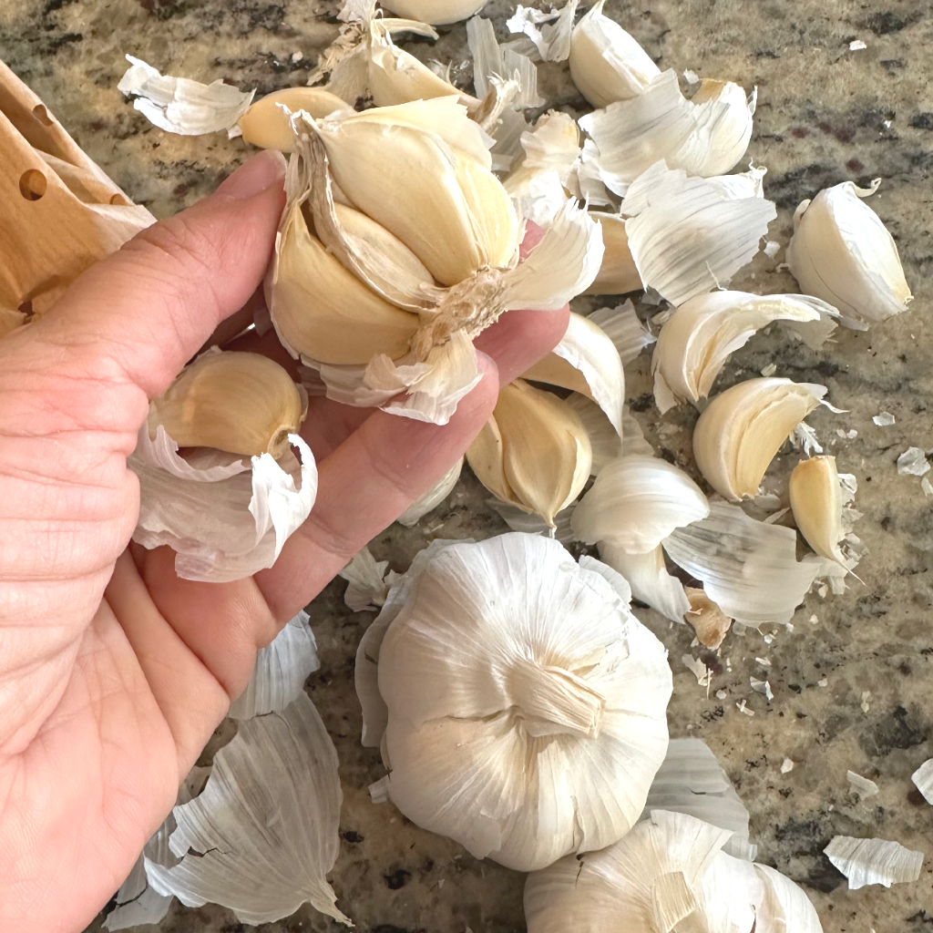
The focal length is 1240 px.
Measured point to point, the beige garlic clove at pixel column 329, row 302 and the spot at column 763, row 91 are 137 mm apart.
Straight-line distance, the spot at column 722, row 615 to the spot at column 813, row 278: 76 mm.
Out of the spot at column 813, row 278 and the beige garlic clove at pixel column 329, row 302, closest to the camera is the beige garlic clove at pixel column 329, row 302.
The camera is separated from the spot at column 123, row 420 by 198 mm.
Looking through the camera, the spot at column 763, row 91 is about 284 mm away.
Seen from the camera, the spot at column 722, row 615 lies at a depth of 262 mm.
